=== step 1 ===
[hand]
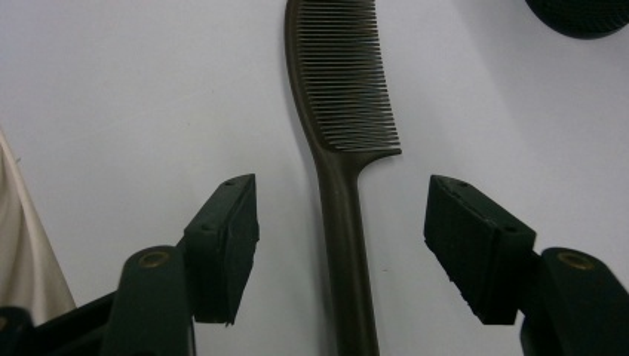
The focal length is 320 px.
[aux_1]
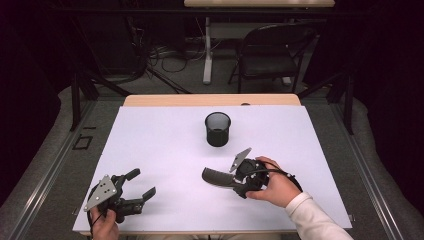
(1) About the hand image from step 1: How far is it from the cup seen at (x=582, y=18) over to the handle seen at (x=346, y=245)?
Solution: 18.6 centimetres
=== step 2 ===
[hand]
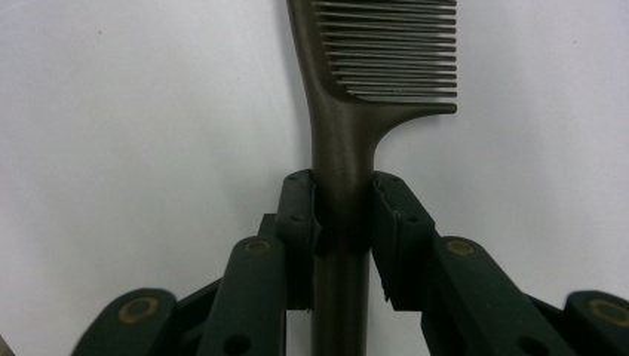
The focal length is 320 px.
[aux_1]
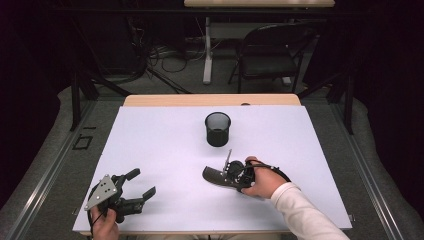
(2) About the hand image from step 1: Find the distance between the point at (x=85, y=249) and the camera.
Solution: 15.1 centimetres
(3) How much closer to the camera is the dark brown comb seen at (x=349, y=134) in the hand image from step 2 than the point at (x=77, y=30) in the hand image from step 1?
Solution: 7.9 centimetres
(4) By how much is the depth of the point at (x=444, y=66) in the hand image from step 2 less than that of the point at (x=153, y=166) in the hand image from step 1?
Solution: 7.4 centimetres
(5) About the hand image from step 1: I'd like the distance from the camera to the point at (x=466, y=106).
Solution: 18.0 centimetres
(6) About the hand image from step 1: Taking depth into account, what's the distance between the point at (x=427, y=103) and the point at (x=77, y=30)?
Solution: 18.5 centimetres
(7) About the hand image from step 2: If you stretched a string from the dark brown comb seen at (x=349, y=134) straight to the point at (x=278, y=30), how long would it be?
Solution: 4.2 centimetres
